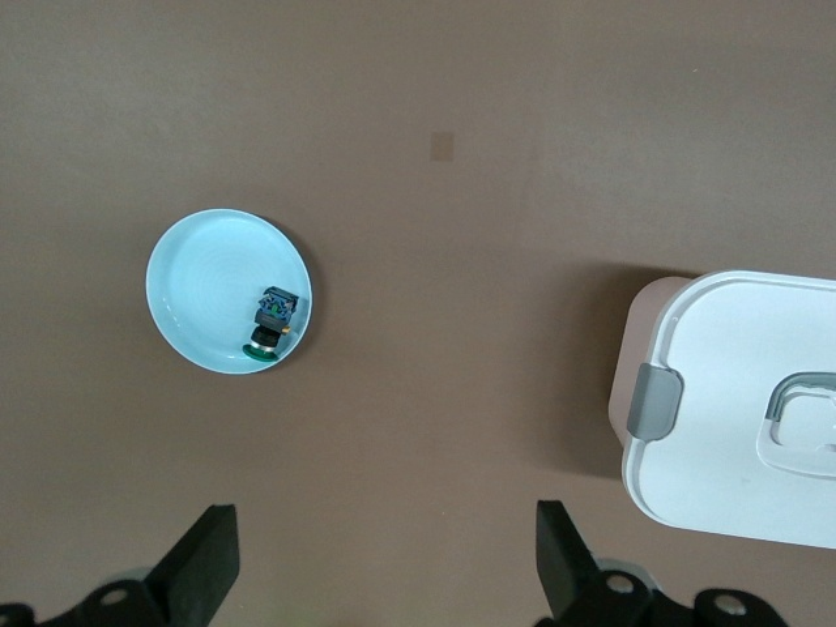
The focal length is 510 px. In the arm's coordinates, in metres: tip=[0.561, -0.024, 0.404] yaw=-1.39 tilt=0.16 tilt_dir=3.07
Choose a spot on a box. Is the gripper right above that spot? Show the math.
Box: at (732, 431)
Going straight down, the gripper lands at: (427, 286)
Gap right in the image ~ 0.261 m
Gap up in the image ~ -0.102 m
Image right, in the arm's axes = (cos(yaw), sin(yaw)) = (cos(-1.39), sin(-1.39)) = (0.180, -0.984)
Image up, in the arm's axes = (-sin(yaw), cos(yaw)) = (0.984, 0.180)
Move = gap right * image right + gap up * image up = 0.261 * (0.180, -0.984) + (-0.102) * (0.984, 0.180) = (-0.053, -0.275) m
Goal = tip + move = (0.561, -0.024) + (-0.053, -0.275) = (0.508, -0.299) m
Length of the move = sqrt((-0.053)**2 + (-0.275)**2) = 0.280 m
Lined up (within 0.02 m)? 0.280 >= 0.02, so no
